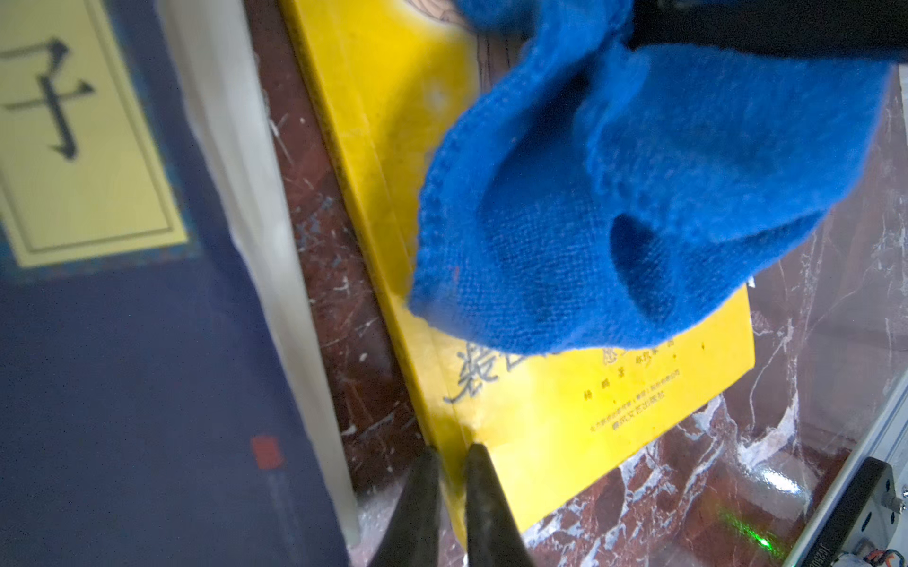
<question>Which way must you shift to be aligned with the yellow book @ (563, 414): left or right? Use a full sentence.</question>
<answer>Horizontally, the yellow book @ (563, 414) is offset from the gripper to the right.</answer>
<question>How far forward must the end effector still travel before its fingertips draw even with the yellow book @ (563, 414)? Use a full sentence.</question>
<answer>Counting only the direction the gripper points, the yellow book @ (563, 414) is ahead of the jaw tips by 1.6 centimetres.</answer>
